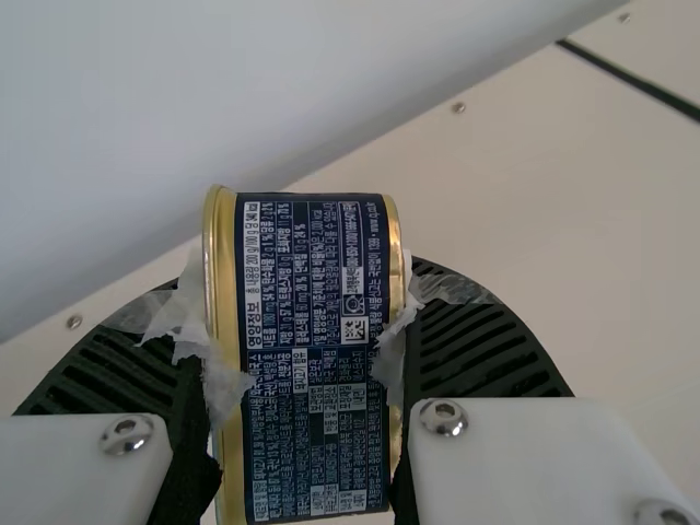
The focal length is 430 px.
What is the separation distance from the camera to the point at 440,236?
362 millimetres

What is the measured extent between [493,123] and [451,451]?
416 millimetres

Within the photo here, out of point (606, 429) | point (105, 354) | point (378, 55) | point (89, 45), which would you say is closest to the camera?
point (606, 429)

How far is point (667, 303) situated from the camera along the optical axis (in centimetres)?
31.7

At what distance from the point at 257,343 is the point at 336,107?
0.35 m

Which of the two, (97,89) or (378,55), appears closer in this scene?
(97,89)

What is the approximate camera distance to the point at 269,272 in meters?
0.10

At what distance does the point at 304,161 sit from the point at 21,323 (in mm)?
297

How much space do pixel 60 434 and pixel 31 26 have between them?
11.38 inches

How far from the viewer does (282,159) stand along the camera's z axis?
1.355 feet

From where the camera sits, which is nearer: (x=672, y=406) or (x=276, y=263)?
(x=276, y=263)

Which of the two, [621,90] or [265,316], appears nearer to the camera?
[265,316]

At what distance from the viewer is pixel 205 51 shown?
0.31m

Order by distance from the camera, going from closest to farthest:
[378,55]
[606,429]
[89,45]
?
[606,429] → [89,45] → [378,55]

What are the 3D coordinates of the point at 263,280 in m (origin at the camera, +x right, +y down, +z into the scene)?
(-0.020, 0.006, 0.099)

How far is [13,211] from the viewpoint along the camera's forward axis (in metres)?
0.31

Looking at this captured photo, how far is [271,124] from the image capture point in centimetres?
38.2

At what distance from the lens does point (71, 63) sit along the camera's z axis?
0.27 metres

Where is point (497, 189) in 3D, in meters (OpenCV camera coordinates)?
(0.132, -0.059, 0.383)

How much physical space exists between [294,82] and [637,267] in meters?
0.32

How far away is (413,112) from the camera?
1.506 feet

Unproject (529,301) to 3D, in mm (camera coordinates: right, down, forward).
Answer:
(138, 35, 327)
